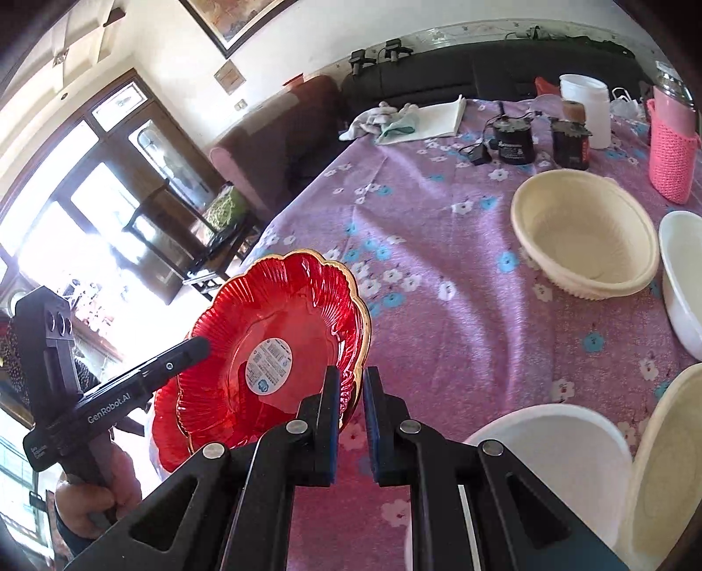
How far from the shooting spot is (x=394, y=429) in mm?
77

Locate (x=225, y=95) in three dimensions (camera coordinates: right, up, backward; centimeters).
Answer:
(-114.7, 197.2, -179.1)

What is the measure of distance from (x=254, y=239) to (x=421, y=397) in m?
1.435

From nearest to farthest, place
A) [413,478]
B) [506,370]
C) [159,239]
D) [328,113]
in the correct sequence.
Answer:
[413,478] < [506,370] < [159,239] < [328,113]

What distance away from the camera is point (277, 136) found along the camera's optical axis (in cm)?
122.4

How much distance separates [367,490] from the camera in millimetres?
163

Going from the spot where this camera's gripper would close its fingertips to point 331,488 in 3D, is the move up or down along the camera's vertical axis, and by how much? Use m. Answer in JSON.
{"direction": "down", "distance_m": 0.108}

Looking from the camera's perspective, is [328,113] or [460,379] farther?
[328,113]

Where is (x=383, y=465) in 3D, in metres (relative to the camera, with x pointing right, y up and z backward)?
(0.010, -0.045, -0.065)

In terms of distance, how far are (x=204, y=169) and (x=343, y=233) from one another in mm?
3310

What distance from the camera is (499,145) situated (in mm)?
282

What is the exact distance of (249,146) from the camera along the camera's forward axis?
1.127 meters

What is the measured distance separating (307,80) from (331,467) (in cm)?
197.0

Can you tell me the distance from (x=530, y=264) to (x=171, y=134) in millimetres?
3590

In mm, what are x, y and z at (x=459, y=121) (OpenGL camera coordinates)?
(221, 355, -406)

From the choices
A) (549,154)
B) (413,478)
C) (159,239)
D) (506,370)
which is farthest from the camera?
(159,239)

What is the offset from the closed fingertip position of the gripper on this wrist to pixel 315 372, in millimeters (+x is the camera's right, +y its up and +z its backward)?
(-22, -9, -42)

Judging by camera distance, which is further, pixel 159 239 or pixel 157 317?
pixel 157 317

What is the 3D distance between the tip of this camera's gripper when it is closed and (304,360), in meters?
0.056

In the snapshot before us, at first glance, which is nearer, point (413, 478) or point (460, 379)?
point (413, 478)

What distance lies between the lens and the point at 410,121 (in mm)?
469

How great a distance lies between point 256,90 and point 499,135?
2.345 metres

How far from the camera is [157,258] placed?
2.457 metres

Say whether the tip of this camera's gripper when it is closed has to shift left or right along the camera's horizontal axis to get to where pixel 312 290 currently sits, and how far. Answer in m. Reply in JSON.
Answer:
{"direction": "left", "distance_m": 0.025}

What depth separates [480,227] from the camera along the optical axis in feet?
0.818

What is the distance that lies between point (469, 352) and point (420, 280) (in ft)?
0.291

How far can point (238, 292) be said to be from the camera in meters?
0.206
